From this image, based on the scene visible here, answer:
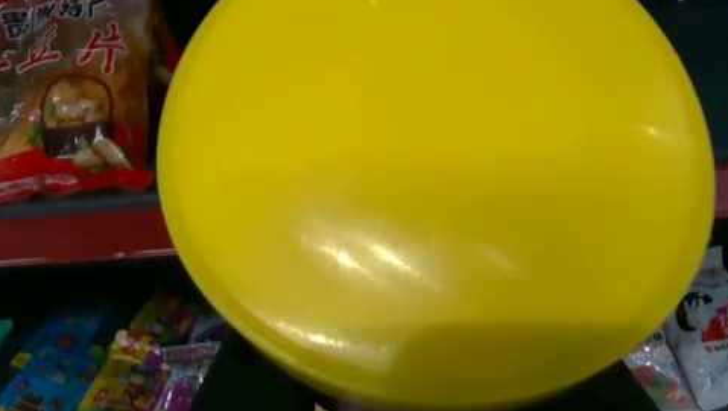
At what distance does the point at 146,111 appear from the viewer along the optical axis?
0.457 m

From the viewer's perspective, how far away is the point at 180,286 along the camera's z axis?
840mm

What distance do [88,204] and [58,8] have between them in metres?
0.202

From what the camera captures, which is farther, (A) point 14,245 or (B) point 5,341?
(B) point 5,341

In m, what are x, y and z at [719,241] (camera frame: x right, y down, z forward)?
(0.580, 0.059, 0.802)

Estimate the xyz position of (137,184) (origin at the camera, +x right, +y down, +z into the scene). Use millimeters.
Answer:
(-185, -16, 402)

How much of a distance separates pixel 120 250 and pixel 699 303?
0.737 metres

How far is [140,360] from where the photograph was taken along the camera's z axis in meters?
0.733

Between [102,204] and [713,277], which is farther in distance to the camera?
[713,277]

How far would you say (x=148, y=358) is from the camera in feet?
2.405

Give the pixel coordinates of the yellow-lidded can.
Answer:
[438,180]

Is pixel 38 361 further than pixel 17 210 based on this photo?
Yes

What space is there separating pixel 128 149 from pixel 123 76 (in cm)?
7.2

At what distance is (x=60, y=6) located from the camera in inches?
18.16

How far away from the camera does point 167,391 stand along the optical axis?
26.90 inches

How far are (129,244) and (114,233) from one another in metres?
0.015

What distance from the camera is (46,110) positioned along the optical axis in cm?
42.0

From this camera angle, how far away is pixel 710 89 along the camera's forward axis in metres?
0.437
